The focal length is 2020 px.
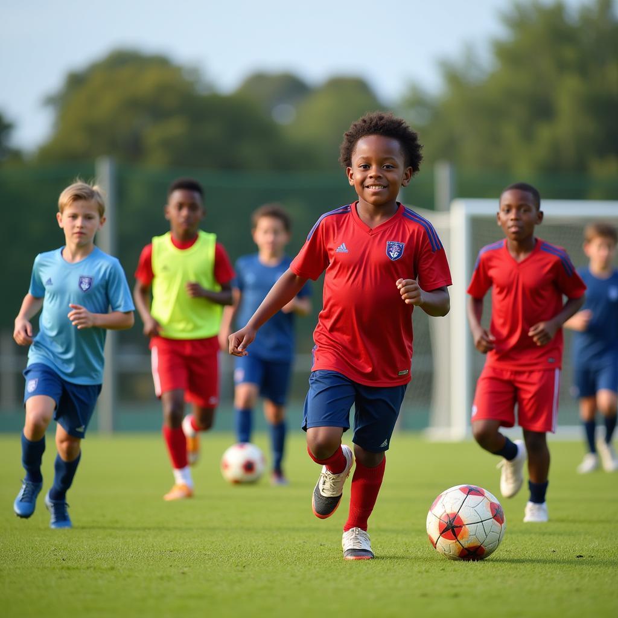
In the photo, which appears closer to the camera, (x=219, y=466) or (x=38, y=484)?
(x=38, y=484)

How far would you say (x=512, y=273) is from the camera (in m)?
12.4

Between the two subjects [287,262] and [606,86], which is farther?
[606,86]

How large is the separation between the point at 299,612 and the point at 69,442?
4.73 meters

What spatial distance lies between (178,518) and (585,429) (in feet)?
25.1

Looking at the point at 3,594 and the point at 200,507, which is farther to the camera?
the point at 200,507

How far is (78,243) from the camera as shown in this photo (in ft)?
37.9

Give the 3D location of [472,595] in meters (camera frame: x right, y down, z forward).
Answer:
(0.60, 1.06, 7.45)

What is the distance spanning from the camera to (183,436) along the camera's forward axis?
1475cm

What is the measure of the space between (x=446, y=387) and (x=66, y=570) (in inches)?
775

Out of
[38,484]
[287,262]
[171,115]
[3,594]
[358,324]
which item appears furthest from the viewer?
[171,115]

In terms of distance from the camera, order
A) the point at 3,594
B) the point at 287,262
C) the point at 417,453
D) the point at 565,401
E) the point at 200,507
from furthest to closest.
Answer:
the point at 565,401, the point at 417,453, the point at 287,262, the point at 200,507, the point at 3,594

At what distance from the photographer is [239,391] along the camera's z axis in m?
16.9

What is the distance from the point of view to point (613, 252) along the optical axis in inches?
731

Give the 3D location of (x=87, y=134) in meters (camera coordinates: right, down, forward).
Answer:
(-7.84, -6.18, 71.44)

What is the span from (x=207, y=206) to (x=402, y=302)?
76.3 ft

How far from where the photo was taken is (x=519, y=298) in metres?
12.4

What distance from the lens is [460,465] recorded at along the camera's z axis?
19687mm

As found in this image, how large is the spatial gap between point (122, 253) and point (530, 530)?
18618 mm

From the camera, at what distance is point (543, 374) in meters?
12.2

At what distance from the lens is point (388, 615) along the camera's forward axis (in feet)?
22.0

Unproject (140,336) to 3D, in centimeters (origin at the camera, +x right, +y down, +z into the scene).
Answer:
(-273, 45, 3281)

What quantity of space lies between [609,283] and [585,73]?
197 ft
